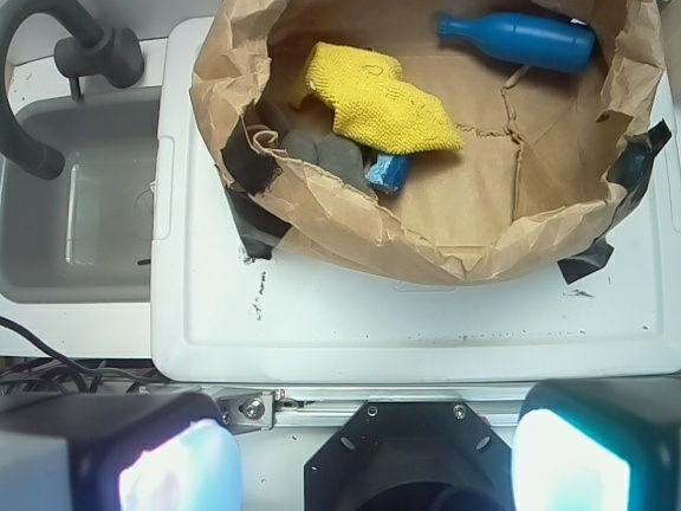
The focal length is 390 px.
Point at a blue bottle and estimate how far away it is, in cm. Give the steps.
Pixel: (526, 39)
Edge pixels: (439, 24), (593, 51)
Span in the image = sqrt((593 - 439)^2 + (51 - 24)^2) = 156 px
Actual span: about 11.3 cm
Distance = focal length * actual span / span in the image = 390 * 11.3 / 156 = 28.2 cm
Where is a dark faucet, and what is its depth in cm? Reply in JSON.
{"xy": [71, 50], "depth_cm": 28.9}
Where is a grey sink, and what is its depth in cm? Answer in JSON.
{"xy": [71, 202], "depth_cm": 37.9}
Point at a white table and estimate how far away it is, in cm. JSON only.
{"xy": [414, 327], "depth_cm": 28.7}
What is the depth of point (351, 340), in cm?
28.8
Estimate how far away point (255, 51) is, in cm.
20.5
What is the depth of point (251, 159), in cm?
17.1
